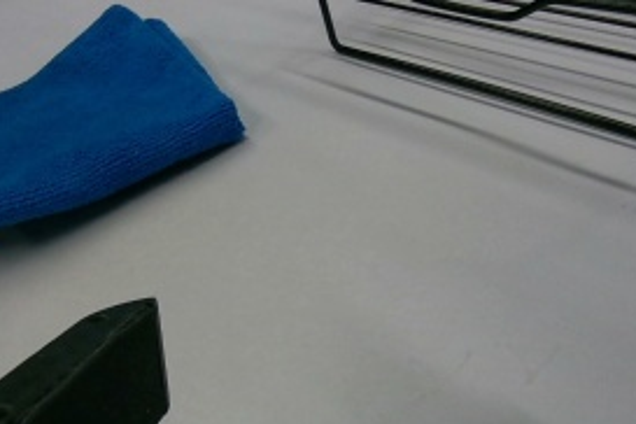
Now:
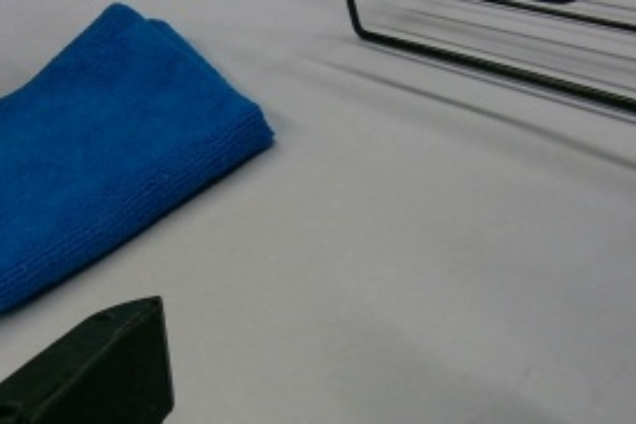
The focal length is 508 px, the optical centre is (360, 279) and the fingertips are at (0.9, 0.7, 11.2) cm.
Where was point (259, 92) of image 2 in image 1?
[239, 95]
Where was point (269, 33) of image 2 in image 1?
[252, 44]
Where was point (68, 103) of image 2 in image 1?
[67, 96]
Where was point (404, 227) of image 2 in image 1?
[365, 224]
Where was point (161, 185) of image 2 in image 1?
[131, 158]
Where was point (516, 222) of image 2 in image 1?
[468, 221]
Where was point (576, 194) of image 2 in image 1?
[525, 196]
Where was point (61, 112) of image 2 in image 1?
[60, 104]
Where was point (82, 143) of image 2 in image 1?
[73, 129]
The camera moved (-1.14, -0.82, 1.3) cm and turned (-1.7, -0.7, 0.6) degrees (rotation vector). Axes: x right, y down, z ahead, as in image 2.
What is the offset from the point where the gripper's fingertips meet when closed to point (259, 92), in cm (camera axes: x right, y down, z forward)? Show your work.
In image 1: (239, 95)
Lens distortion: small
Without the rotation = (239, 95) rotated by (1.7, 0.7, -0.6) degrees = (242, 80)
Disparity in x = 242 - 259 = -17 px
Pixels from centre = 242 - 360 = -118 px
Depth = (focal length * move right - pixels from centre * move ahead) / disparity = (508 * (-1.14) - (-118) * 1.3) / (-17) = (-579.12 - (-153.4)) / (-17) = -425.72 / (-17) = 25.0 cm
Right of the camera = (x - centre x) * depth / focal length = (259 - 360) * 25.0 / 508 = -5.0 cm
Down from the camera = (y - centre y) * depth / focal length = (92 - 279) * 25.0 / 508 = -9.2 cm
From the fingertips = (right, down, depth) - fingertips = (-5.0, -9.2, 25.0) - (0.9, 0.7, 11.2) = (-5.9, -9.9, 13.8) cm
Between the fingers? no
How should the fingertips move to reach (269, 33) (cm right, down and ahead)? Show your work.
In image 1: (252, 44)
Lens distortion: small
Without the rotation = (252, 44) rotated by (1.7, 0.7, -0.6) degrees = (254, 27)
Disparity in x = 254 - 269 = -15 px
Pixels from centre = 254 - 360 = -106 px
Depth = (focal length * move right - pixels from centre * move ahead) / disparity = (508 * (-1.14) - (-106) * 1.3) / (-15) = (-579.12 - (-137.8)) / (-15) = -441.32 / (-15) = 29.4 cm
Right of the camera = (x - centre x) * depth / focal length = (269 - 360) * 29.4 / 508 = -5.3 cm
Down from the camera = (y - centre y) * depth / focal length = (33 - 279) * 29.4 / 508 = -14.2 cm
From the fingertips = (right, down, depth) - fingertips = (-5.3, -14.2, 29.4) - (0.9, 0.7, 11.2) = (-6.2, -14.9, 18.2) cm
Between the fingers? no
